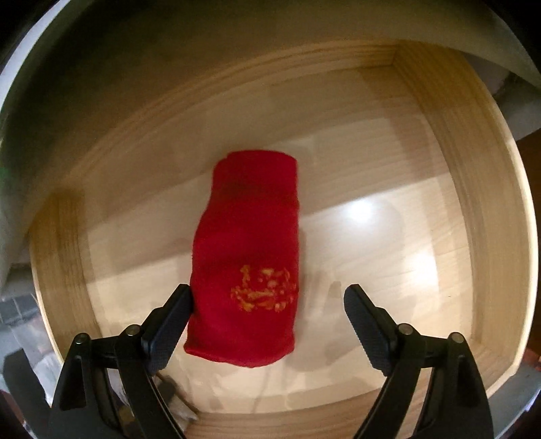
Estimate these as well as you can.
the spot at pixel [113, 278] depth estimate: 0.17 meters
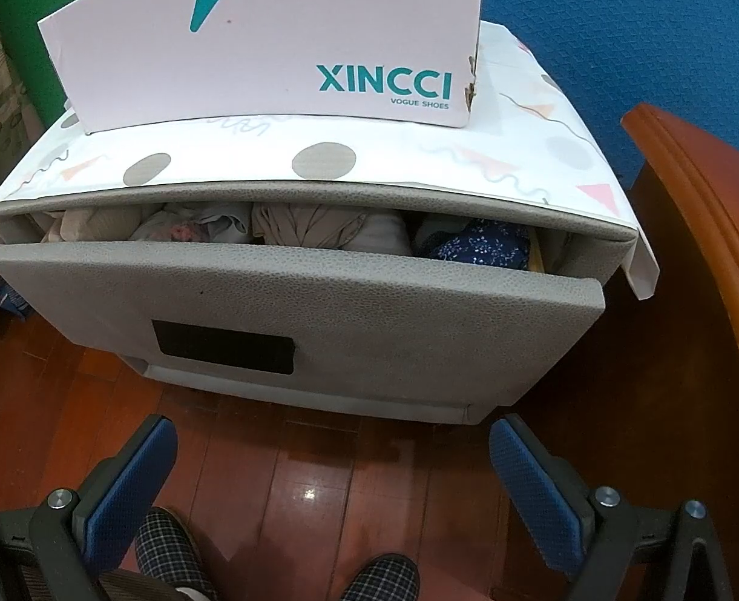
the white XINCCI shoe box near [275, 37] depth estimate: 0.14 meters
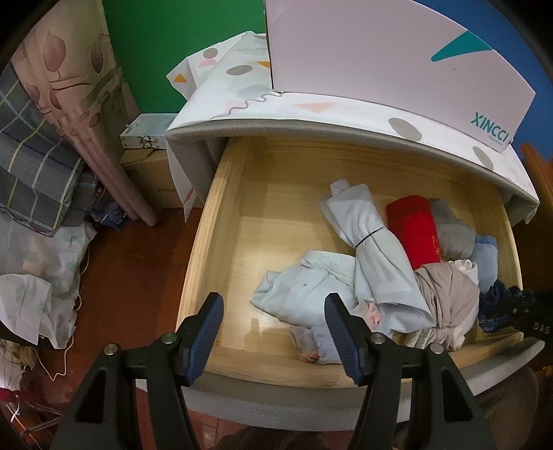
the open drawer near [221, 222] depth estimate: 0.21 meters
